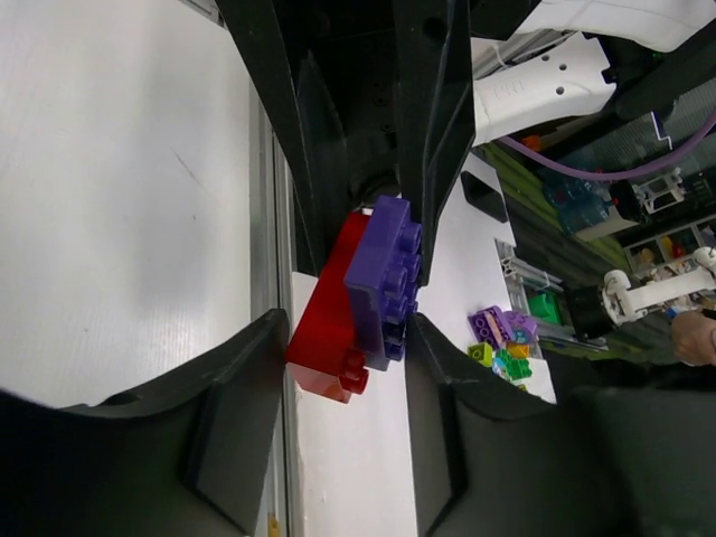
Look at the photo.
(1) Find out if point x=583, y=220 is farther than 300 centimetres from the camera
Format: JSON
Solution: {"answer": true}
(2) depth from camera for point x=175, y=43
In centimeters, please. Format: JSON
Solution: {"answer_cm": 47.2}
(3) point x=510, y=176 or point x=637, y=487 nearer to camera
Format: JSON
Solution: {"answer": "point x=637, y=487"}
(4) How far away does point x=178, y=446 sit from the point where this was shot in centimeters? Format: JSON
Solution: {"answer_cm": 6.4}
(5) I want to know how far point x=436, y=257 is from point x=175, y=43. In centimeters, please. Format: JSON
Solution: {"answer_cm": 45.2}
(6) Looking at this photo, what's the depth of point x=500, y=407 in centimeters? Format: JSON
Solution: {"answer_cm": 7.0}
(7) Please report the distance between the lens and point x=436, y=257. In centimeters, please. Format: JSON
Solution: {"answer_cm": 69.4}
